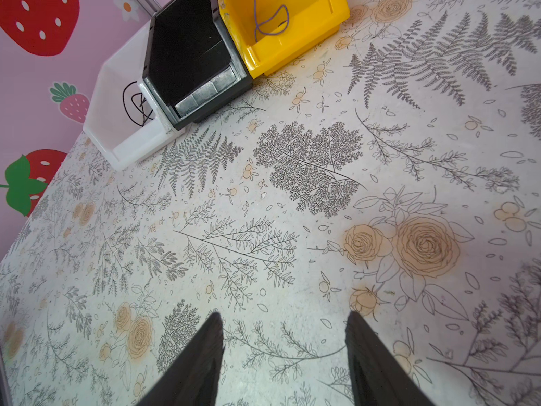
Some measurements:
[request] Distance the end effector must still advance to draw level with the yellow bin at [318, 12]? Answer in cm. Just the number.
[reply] 23.0
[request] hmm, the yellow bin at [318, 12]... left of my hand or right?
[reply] right
